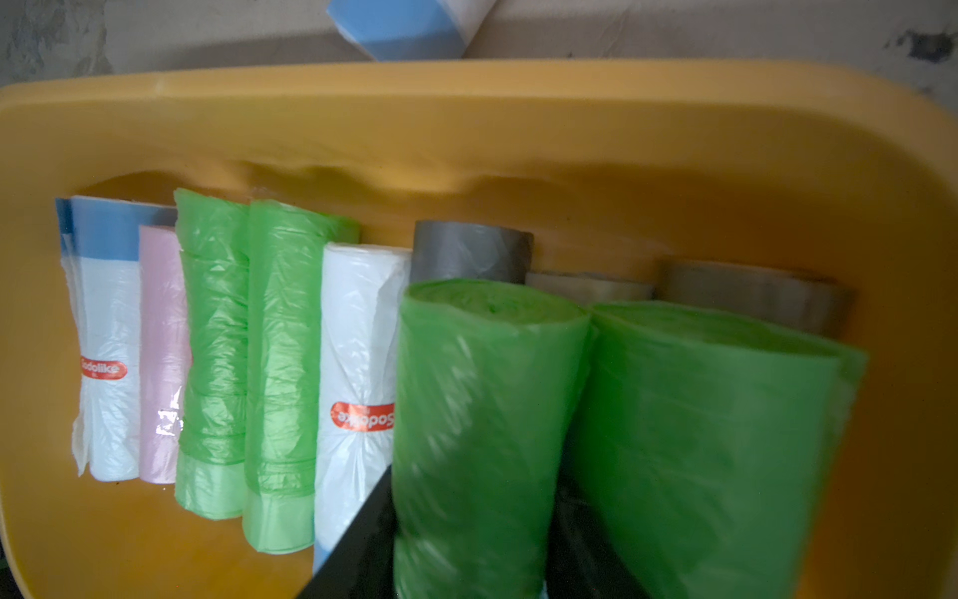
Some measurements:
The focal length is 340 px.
> If the bright green plastic trash-bag roll at x=716, y=406 drifted to the right in the image, would it gain clearance from the white roll at x=364, y=271?
yes
> Horizontally speaking, is the bright green plastic trash-bag roll at x=716, y=406 between the plain grey roll at x=457, y=250 and the left edge of the image?
no
